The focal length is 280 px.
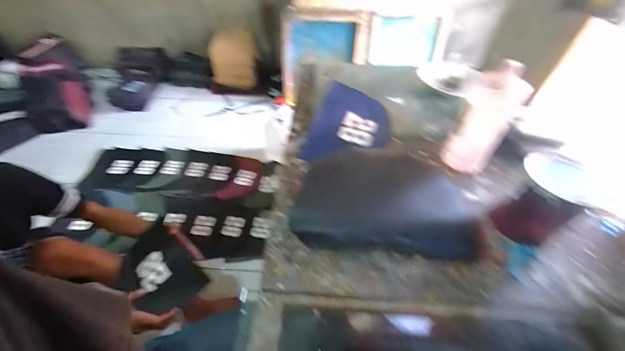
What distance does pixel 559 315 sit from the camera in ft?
1.397

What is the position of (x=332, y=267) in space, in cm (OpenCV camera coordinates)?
(3.4, 15.7, 46.7)

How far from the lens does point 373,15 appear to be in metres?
1.687

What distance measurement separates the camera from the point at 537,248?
50.1 cm

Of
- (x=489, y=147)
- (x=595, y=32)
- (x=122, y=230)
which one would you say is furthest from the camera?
(x=122, y=230)

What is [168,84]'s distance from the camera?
2.328 meters

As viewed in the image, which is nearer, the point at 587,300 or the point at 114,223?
the point at 587,300

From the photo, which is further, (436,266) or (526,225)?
(526,225)

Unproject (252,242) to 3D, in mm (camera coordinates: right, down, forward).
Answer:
(-268, 299, 1235)

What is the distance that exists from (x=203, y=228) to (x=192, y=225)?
0.231ft

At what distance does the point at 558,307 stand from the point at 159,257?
0.921 meters

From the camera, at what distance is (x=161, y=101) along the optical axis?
2.068m

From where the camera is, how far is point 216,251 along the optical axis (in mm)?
1203

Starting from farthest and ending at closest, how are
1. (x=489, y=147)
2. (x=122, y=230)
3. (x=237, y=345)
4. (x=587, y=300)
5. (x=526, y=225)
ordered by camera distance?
1. (x=122, y=230)
2. (x=489, y=147)
3. (x=526, y=225)
4. (x=587, y=300)
5. (x=237, y=345)

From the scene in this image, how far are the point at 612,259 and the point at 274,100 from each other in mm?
1866

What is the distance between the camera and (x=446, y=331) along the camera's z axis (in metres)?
0.415

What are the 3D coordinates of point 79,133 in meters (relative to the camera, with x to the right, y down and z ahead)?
(-1.611, -0.293, 1.908)

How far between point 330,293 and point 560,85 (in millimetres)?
878

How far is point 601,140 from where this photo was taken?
79.9cm

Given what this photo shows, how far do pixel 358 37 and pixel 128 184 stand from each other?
154.2cm

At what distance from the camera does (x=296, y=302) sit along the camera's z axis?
439 millimetres

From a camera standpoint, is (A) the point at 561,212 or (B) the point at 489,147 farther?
(B) the point at 489,147

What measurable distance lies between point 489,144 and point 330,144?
33.8cm
